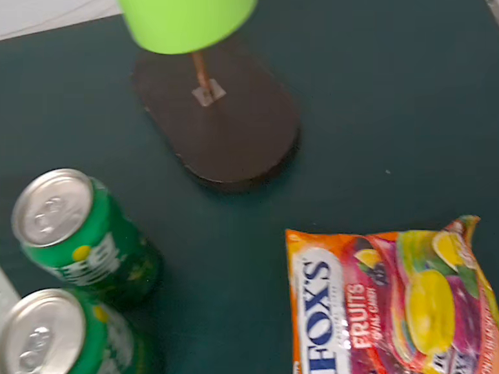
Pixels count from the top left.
Along the viewing direction, how far away is the green can seen at <75, 235>, in cm? 28.6 centimeters
What is the true length of the green can seen at <75, 235>, not its size in pixels, in cm? 12.6 centimeters
